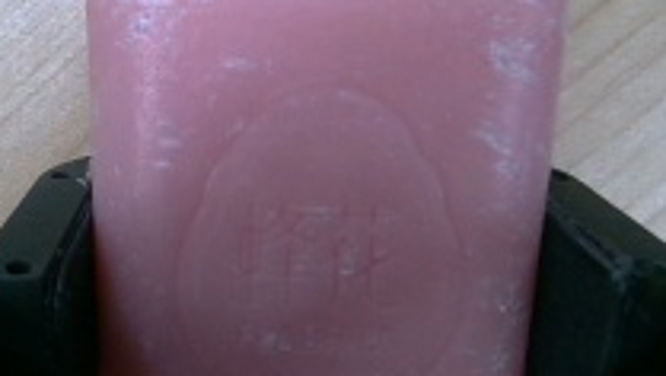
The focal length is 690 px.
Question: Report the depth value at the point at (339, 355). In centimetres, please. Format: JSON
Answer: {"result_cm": 7.7}

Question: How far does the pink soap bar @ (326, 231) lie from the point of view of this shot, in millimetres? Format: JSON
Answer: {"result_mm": 73}

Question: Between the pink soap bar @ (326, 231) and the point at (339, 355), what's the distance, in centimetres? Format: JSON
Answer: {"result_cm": 1.4}

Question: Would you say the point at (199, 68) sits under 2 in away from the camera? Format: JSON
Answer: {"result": false}

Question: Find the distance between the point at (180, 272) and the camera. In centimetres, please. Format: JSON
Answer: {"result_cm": 7.3}

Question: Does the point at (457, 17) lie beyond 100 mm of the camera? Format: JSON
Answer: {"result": false}

